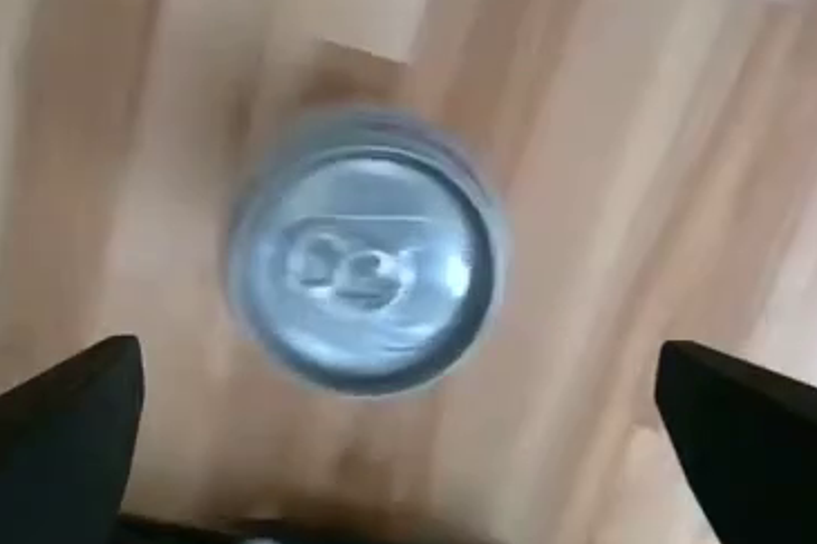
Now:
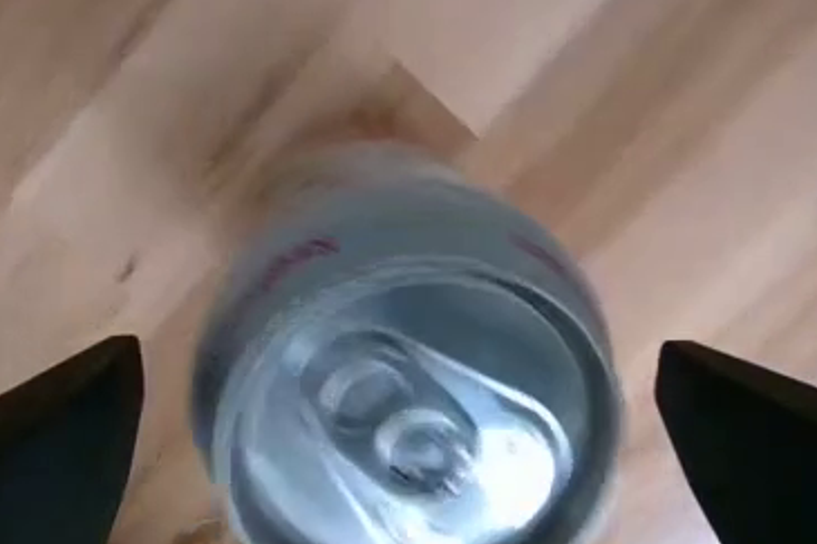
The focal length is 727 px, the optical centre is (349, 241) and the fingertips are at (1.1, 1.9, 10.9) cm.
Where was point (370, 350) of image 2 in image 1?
[307, 230]
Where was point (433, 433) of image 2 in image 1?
[369, 259]
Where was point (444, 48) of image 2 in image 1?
[351, 13]
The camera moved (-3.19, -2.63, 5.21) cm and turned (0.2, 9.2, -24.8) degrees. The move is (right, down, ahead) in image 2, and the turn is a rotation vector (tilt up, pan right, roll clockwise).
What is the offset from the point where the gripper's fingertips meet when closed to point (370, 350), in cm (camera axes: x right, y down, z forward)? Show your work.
Same point in image 1: (307, 230)
Lens distortion: small
Corrected for the turn = (307, 230) rotated by (-0.2, -9.2, 24.8) degrees = (200, 190)
Shift in x = 200 - 370 = -170 px
Pixels from centre = 200 - 349 = -149 px
Depth = (focal length * move right - pixels from centre * move ahead) / shift = (727 * (-3.19) - (-149) * 5.21) / (-170) = (-2319.13 - (-776.29)) / (-170) = -1542.84 / (-170) = 9.1 cm
Right of the camera = (x - centre x) * depth / focal length = (370 - 349) * 9.1 / 727 = 0.3 cm
Down from the camera = (y - centre y) * depth / focal length = (350 - 241) * 9.1 / 727 = 1.4 cm
From the fingertips = (right, down, depth) - fingertips = (0.3, 1.4, 9.1) - (1.1, 1.9, 10.9) = (-0.8, -0.5, -1.8) cm
Between the fingers? maybe
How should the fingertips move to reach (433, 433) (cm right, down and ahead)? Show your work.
Same point in image 1: (369, 259)
Lens distortion: small
Corrected for the turn = (369, 259) rotated by (-0.2, -9.2, 24.8) degrees = (245, 243)
Shift in y = 243 - 433 = -190 px
Pixels from centre = 243 - 241 = 2 px
Depth = (focal length * move down - pixels from centre * move ahead) / shift = (727 * (-2.63) - 2 * 5.21) / (-190) = (-1912.01 - 10.42) / (-190) = -1922.43 / (-190) = 10.1 cm
Right of the camera = (x - centre x) * depth / focal length = (433 - 349) * 10.1 / 727 = 1.2 cm
Down from the camera = (y - centre y) * depth / focal length = (433 - 241) * 10.1 / 727 = 2.7 cm
From the fingertips = (right, down, depth) - fingertips = (1.2, 2.7, 10.1) - (1.1, 1.9, 10.9) = (0.1, 0.8, -0.8) cm
Between the fingers? yes
